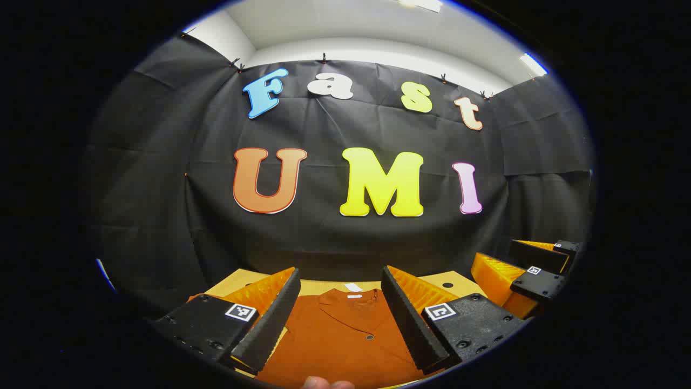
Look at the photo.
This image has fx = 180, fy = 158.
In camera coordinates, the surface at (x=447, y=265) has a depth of 599 mm.
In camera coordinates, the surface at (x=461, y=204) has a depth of 581 mm.
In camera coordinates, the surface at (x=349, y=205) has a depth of 537 mm.
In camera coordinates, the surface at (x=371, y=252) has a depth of 563 mm.
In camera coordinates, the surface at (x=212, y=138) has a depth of 475 mm.
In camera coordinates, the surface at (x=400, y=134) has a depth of 548 mm.
